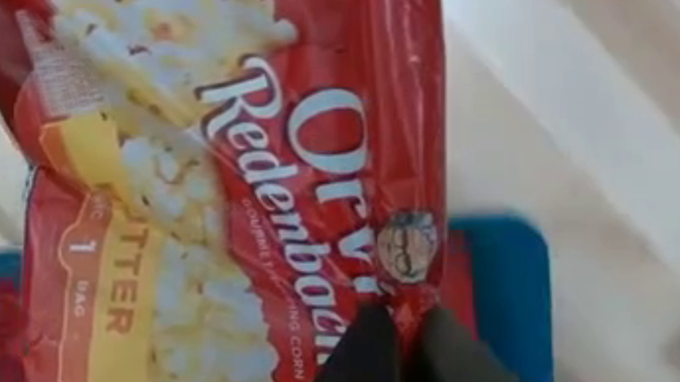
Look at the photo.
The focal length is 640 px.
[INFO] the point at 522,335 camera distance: 27 centimeters
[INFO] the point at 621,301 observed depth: 29 centimeters
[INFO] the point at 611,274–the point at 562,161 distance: 5 centimeters
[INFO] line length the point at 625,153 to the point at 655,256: 5 centimeters
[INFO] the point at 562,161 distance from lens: 29 centimeters
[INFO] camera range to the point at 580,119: 29 centimeters
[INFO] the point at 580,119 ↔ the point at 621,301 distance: 8 centimeters
